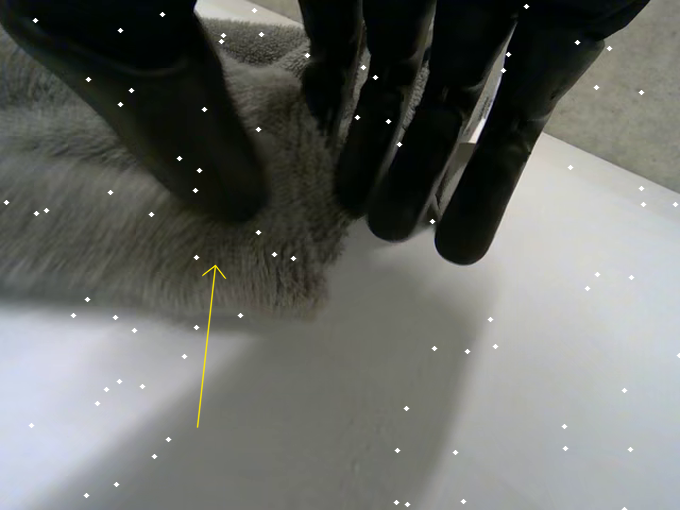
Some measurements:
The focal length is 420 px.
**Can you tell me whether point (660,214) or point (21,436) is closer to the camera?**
Point (21,436)

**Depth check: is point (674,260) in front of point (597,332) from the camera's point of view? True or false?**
False

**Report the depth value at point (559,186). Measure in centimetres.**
39.5 cm

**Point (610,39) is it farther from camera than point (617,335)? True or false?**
True

